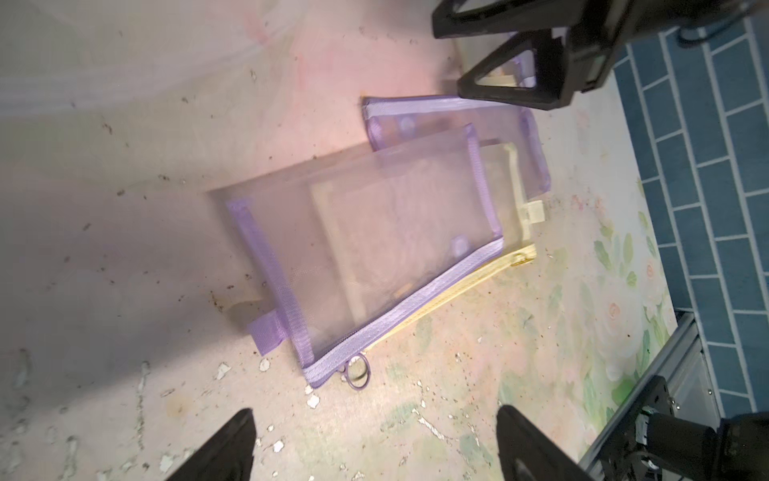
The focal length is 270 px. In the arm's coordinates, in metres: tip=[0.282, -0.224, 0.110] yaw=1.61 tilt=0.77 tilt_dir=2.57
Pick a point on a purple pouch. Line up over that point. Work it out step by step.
Purple pouch: pixel (364, 234)
Where the gripper would land: (306, 358)
Error right in the image ≈ 0.040 m
Error up in the image ≈ 0.080 m
Image right, in the arm's axes = (cos(yaw), sin(yaw)) = (cos(1.61), sin(1.61)) = (-0.039, 0.999)
Image up, in the arm's axes = (-sin(yaw), cos(yaw)) = (-0.999, -0.039)
Move = error right * image right + error up * image up = 0.040 * (-0.039, 0.999) + 0.080 * (-0.999, -0.039) = (-0.081, 0.037) m
Target = tip + move = (0.282, -0.224) + (-0.081, 0.037) = (0.201, -0.187) m
Length of the move = sqrt((-0.081)^2 + 0.037^2) = 0.089 m
Lined up before the move (within 0.02 m)? 0.089 >= 0.02, so no
